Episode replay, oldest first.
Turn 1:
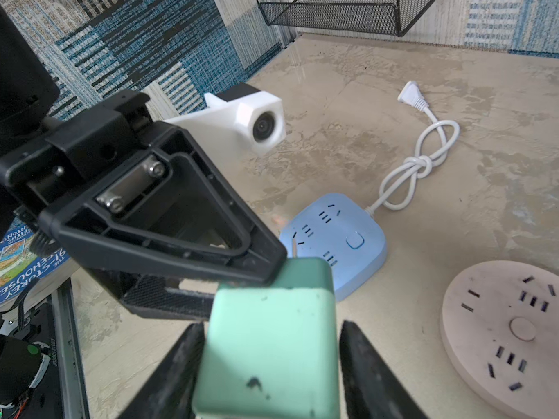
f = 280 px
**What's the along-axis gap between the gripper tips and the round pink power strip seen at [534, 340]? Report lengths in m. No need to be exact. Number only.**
0.07

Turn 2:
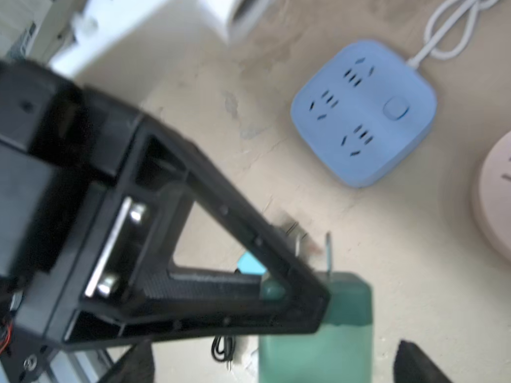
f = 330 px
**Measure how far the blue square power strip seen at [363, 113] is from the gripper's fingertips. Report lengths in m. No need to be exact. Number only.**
0.21

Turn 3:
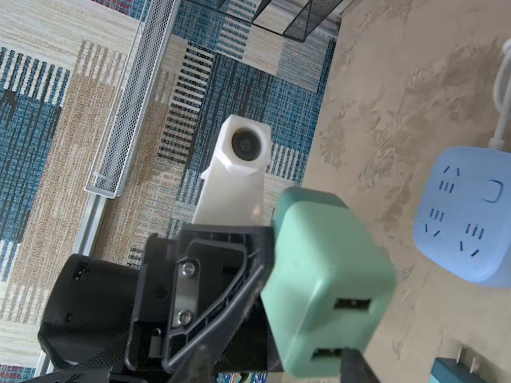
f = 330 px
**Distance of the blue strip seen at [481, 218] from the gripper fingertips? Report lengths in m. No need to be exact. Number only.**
0.23

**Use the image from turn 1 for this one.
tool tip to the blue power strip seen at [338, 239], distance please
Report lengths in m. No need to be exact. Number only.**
0.21

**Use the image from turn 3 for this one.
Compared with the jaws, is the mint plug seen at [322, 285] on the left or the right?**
right

